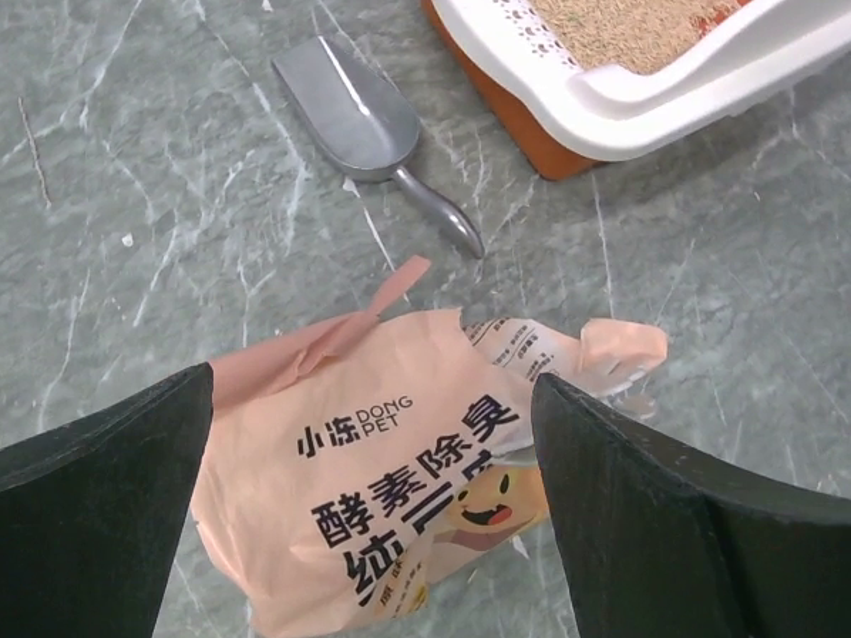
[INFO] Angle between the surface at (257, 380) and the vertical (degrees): 53
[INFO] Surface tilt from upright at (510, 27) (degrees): 87
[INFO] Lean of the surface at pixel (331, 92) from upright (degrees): 72
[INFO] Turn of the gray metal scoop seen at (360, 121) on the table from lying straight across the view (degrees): 57
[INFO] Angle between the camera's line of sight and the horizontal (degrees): 71
